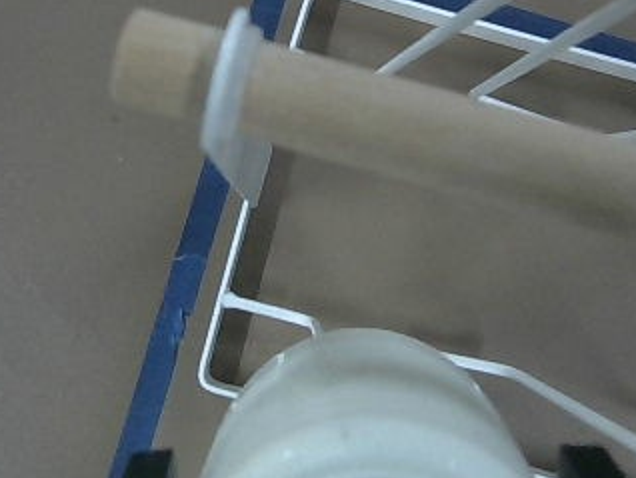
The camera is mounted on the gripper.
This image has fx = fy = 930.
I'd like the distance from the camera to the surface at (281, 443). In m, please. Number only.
0.136
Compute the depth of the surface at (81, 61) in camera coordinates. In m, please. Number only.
0.296
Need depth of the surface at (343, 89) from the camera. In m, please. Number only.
0.120
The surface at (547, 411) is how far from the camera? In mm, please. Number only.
296
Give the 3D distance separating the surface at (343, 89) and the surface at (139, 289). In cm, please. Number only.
18.7
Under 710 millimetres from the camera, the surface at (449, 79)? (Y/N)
Y
